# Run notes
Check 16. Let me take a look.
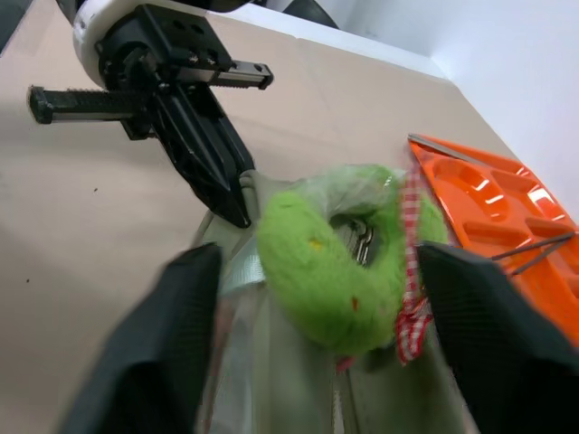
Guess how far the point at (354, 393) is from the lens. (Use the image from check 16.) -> 11.4 centimeters.
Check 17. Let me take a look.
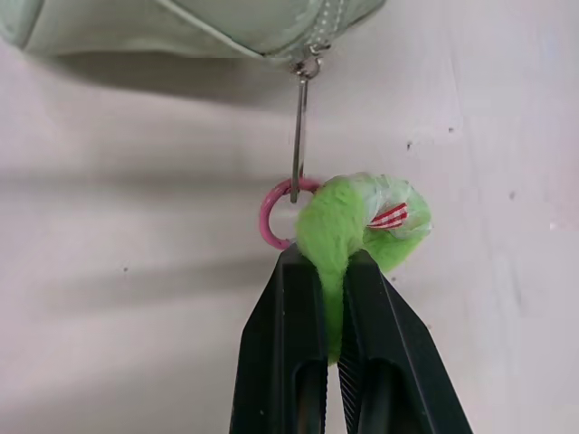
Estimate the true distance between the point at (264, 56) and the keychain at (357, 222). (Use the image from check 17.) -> Just about 6.0 centimeters.
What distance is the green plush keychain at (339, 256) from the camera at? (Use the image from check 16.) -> The camera is 8.8 centimeters from the green plush keychain at (339, 256).
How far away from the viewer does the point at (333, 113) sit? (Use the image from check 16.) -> 51.8 centimeters.
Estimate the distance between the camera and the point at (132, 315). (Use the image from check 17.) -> That's 13.2 centimeters.
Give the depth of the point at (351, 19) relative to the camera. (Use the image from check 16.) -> It's 110.6 centimeters away.
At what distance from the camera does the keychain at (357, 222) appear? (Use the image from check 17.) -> The keychain at (357, 222) sits about 8.3 centimeters away.
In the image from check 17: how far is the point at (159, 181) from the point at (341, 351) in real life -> Best guess: 9.9 centimeters.
